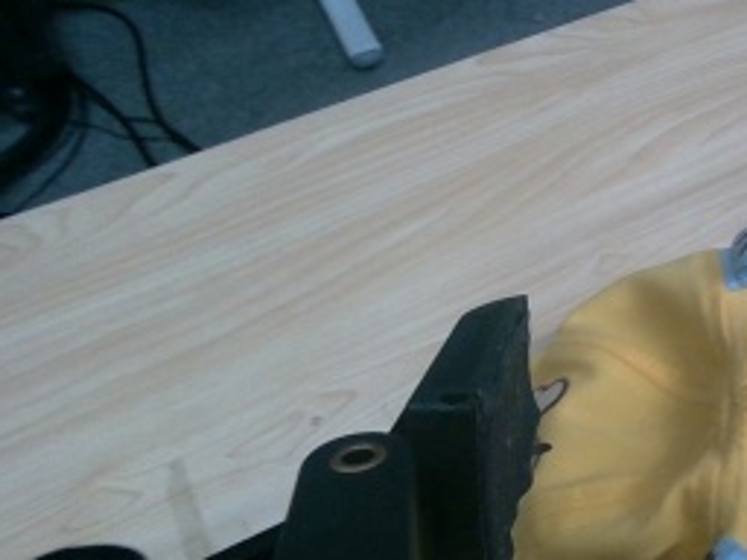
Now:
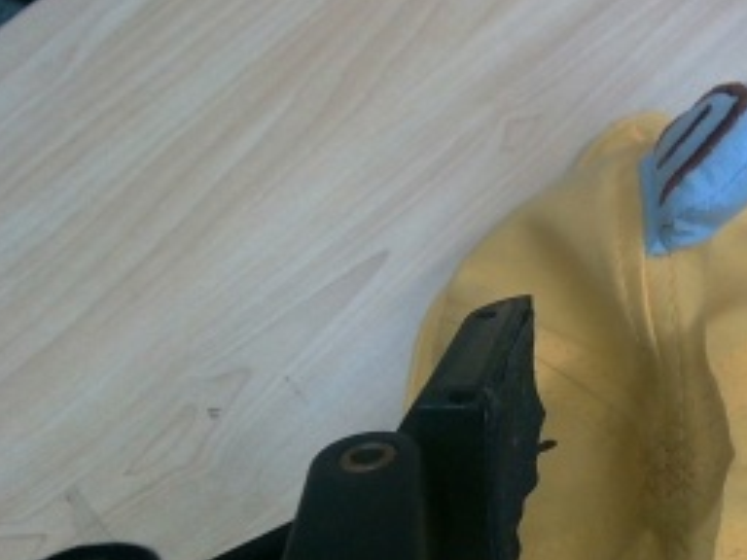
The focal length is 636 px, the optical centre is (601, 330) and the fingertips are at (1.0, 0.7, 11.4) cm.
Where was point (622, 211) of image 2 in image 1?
[708, 269]
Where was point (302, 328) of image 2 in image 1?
[407, 369]
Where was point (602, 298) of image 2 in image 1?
[688, 320]
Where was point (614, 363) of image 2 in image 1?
[686, 367]
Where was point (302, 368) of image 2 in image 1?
[398, 400]
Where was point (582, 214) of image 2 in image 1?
[678, 272]
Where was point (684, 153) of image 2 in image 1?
out of view
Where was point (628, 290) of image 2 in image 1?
[711, 309]
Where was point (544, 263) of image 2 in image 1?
[641, 306]
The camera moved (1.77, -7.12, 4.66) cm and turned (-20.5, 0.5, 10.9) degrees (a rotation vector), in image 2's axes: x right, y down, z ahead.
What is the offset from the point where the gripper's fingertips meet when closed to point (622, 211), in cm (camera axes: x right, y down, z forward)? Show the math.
Same point in image 1: (708, 269)
Lens distortion: small
With the camera's turn undone = (708, 269) rotated by (20.5, -0.5, -10.9) degrees = (676, 0)
Shift in y = 0 - 211 = -211 px
Pixels from centre = 0 - 330 = -330 px
Depth = (focal length * move down - pixels from centre * move ahead) / shift = (636 * (-7.12) - (-330) * 4.66) / (-211) = (-4528.32 - (-1537.8)) / (-211) = -2990.52 / (-211) = 14.2 cm
Right of the camera = (x - centre x) * depth / focal length = (622 - 601) * 14.2 / 636 = 0.5 cm
Down from the camera = (y - centre y) * depth / focal length = (211 - 330) * 14.2 / 636 = -2.7 cm
Offset = (right, down, depth) - fingertips = (0.5, -2.7, 14.2) - (1.0, 0.7, 11.4) = (-0.5, -3.4, 2.8) cm
Is that point where the fingertips would close? no
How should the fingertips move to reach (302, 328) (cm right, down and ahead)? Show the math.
Same point in image 1: (407, 369)
Lens distortion: small
With the camera's turn undone = (407, 369) rotated by (20.5, -0.5, -10.9) degrees = (383, 176)
Shift in y = 176 - 328 = -152 px
Pixels from centre = 176 - 330 = -154 px
Depth = (focal length * move down - pixels from centre * move ahead) / shift = (636 * (-7.12) - (-154) * 4.66) / (-152) = (-4528.32 - (-717.64)) / (-152) = -3810.68 / (-152) = 25.1 cm
Right of the camera = (x - centre x) * depth / focal length = (302 - 601) * 25.1 / 636 = -11.8 cm
Down from the camera = (y - centre y) * depth / focal length = (328 - 330) * 25.1 / 636 = -0.1 cm
Offset = (right, down, depth) - fingertips = (-11.8, -0.1, 25.1) - (1.0, 0.7, 11.4) = (-12.8, -0.8, 13.7) cm
Is that point where the fingertips would close? no
